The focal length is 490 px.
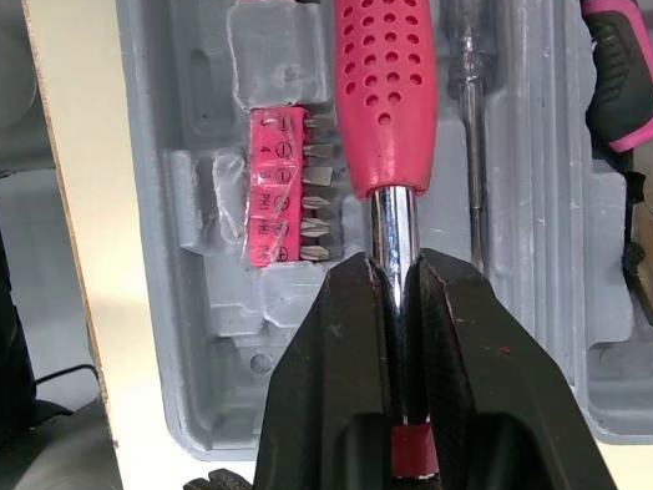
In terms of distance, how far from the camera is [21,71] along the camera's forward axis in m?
0.241

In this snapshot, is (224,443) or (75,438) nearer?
(224,443)

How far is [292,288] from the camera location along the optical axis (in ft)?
0.492

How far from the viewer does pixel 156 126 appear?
14.9cm

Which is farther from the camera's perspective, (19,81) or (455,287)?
(19,81)

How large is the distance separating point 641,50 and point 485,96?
4.5 centimetres

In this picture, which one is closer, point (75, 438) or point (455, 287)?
point (455, 287)

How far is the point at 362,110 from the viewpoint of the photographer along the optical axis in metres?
0.097

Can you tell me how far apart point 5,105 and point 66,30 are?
10.5 centimetres

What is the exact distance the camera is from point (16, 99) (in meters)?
0.243

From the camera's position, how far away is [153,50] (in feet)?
0.486

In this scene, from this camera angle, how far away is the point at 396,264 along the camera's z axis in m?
0.093

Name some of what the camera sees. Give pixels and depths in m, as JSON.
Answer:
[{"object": "open grey plastic tool case", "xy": [188, 338], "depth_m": 0.160}]

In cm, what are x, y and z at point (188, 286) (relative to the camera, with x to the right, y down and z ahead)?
(-4.4, 1.3, 15.9)

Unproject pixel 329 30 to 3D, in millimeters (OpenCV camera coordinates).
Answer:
(1, -64, 143)

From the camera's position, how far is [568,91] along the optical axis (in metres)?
0.134

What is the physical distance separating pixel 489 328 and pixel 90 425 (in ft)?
0.957

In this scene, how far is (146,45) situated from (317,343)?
120mm
